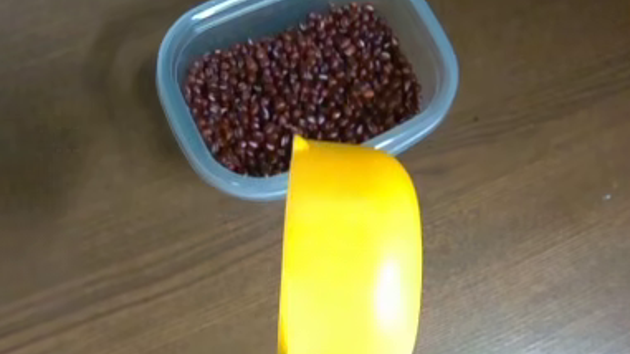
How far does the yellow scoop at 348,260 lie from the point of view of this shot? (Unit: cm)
About 9.6 cm from the camera.

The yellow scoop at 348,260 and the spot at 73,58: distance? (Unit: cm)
I'd say 32.6 cm.

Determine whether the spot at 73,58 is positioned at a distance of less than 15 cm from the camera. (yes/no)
no

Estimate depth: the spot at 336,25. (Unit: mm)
Maybe 345 mm.

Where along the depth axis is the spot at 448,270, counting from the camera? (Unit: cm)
The spot at 448,270 sits about 35.2 cm away.

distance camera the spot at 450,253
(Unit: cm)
Depth: 35.5 cm.

